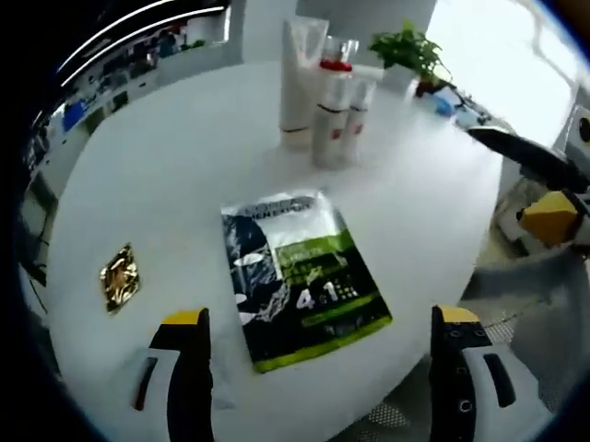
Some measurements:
(1) Relative to the red collar at (336, 66), how far back does the round white bench at (175, 175) sit (centimeters)?
Solution: 2.9 cm
(2) How far away does the white tube at (300, 78) sit from the point where this was shot (centimeters)?
Solution: 17.6 cm
(3) Compute the depth of the smaller tube at (358, 115) in camera coordinates. In centimeters, please.
Solution: 20.1 cm
(4) Depth of the spot at (331, 380) from the viewer (centimeters)?
Solution: 11.6 cm
(5) How much distance lies between the round white bench at (175, 175) and the smaller tube at (358, 115), point to point (centimeters)?
Solution: 24.8 cm
(6) Say the depth of the spot at (343, 195). In centimeters, please.
Solution: 22.3 cm
